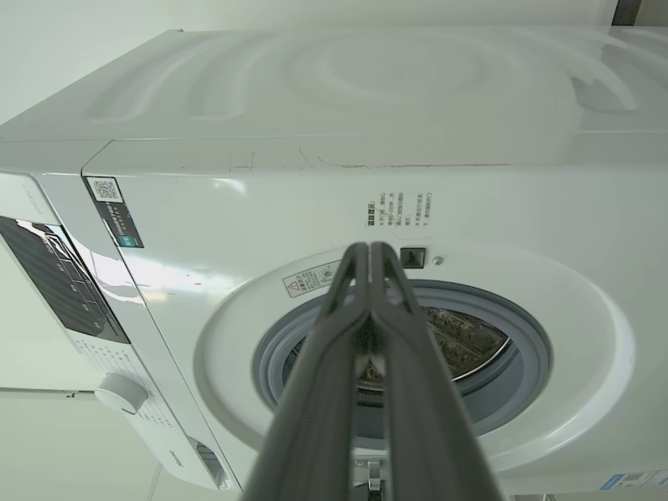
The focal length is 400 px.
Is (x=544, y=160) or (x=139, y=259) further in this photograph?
(x=139, y=259)

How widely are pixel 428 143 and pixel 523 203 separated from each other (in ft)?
0.28

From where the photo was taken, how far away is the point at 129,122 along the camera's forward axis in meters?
0.36

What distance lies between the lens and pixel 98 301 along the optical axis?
0.39 m

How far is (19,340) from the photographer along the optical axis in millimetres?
1407

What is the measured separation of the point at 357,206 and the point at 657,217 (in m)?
0.23

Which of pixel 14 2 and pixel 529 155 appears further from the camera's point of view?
pixel 14 2

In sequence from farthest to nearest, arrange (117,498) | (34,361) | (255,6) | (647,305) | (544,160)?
(34,361)
(117,498)
(255,6)
(647,305)
(544,160)

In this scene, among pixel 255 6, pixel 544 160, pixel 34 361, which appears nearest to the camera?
pixel 544 160

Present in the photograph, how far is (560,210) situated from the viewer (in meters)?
0.29

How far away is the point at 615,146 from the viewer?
282 millimetres

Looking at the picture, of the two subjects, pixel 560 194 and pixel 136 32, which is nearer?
pixel 560 194

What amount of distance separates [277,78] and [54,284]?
30.3 centimetres

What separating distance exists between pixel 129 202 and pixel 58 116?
0.15 metres

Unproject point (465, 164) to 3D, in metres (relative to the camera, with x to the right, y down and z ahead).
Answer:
(0.092, -0.060, 0.272)

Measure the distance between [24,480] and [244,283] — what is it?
1.49 metres

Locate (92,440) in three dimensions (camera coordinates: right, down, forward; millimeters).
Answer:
(-811, 637, 1414)

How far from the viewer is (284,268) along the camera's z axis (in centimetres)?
36.4

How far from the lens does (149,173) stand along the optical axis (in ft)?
0.95

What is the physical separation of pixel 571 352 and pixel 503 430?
0.18 m

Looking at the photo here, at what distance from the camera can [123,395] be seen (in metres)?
0.49

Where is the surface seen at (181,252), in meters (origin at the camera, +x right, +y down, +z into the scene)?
(-0.123, 0.001, 0.335)

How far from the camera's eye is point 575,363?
442 millimetres
